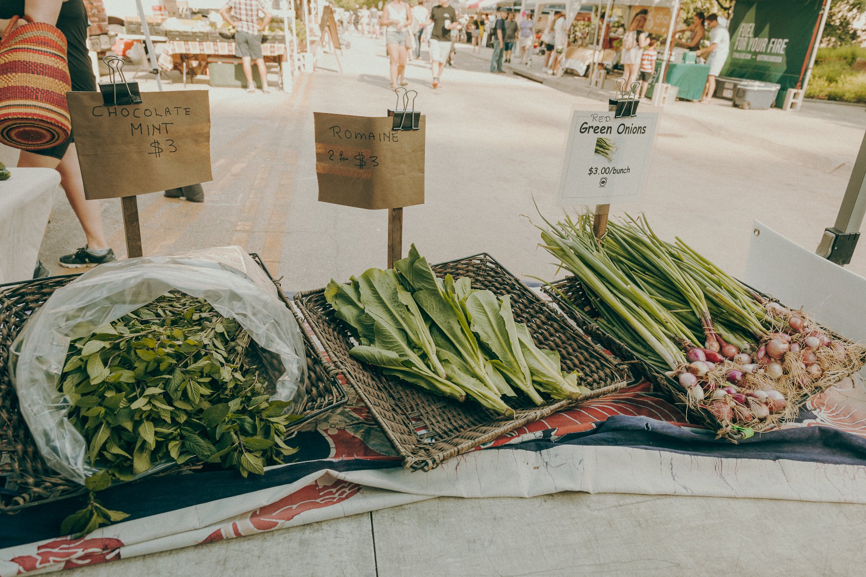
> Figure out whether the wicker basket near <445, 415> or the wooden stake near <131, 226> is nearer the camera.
That would be the wicker basket.
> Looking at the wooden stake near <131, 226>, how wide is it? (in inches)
Roughly 1.0 inches.
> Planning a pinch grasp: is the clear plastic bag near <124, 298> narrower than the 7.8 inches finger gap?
No
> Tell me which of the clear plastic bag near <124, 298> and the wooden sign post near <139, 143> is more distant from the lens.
The wooden sign post, by depth.
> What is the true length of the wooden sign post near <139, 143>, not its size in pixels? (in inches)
close to 12.0 inches
